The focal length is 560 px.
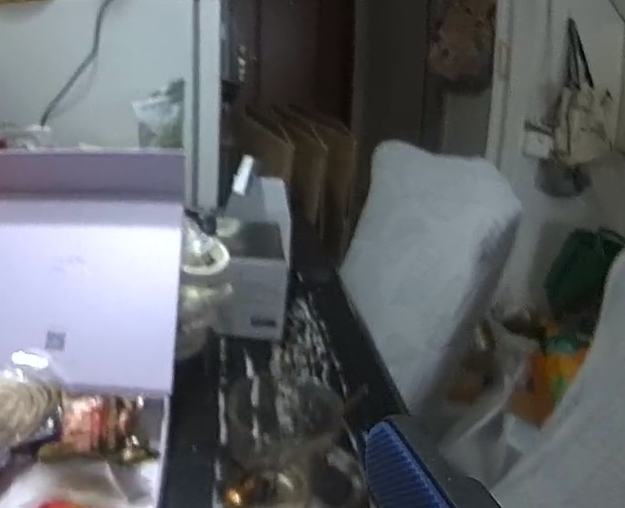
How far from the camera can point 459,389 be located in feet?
6.072

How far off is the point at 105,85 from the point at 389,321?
73.3cm

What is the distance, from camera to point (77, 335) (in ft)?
1.559

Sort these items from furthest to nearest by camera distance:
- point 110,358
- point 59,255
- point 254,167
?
1. point 254,167
2. point 59,255
3. point 110,358

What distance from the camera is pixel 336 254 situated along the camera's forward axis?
1.378 m

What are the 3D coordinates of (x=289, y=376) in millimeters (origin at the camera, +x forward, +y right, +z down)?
(624, -23, 138)

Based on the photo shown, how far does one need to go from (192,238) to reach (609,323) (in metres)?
0.500

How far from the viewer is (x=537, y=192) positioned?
2093mm

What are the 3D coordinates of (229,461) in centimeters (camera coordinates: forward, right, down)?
(48.3, -6.9, 19.0)

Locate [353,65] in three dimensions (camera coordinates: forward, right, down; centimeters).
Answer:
(401.7, 35.9, -138.4)

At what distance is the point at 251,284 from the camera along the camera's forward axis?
666mm

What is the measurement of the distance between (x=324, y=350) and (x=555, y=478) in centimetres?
33.6

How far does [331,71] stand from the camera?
4.014 metres

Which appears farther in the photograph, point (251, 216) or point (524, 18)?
point (524, 18)

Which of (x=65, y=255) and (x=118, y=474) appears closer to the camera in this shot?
(x=118, y=474)

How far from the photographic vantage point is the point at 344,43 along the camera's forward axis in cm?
394.8

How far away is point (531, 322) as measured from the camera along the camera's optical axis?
2.216 m

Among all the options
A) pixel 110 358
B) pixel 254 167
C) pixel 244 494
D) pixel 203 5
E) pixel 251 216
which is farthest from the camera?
pixel 203 5

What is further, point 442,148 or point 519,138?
point 442,148

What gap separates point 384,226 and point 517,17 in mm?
1323

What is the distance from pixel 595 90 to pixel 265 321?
194.5cm

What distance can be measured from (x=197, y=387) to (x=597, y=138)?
79.66 inches

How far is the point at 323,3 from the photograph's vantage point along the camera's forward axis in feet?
12.542
